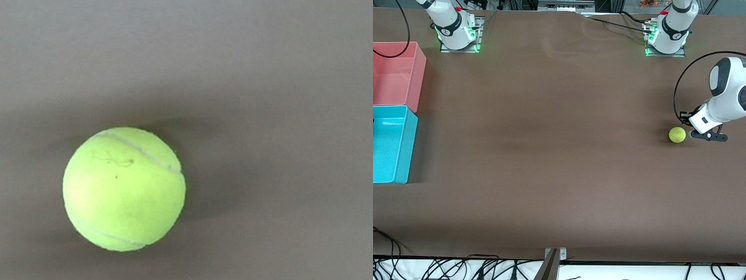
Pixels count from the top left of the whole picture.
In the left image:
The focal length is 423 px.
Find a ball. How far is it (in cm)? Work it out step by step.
Pixel: (125, 190)
Edge pixels: (79, 233), (167, 145)
Size in the image = √((167 − 79)² + (233 − 145)²) = 124 px
True size ≈ 6.4 cm
Distance = focal length × true size / size in the image = 423 × 6.4 / 124 = 21.8 cm
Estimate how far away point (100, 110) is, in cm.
24.3
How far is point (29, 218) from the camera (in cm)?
26.2
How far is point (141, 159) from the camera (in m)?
0.205
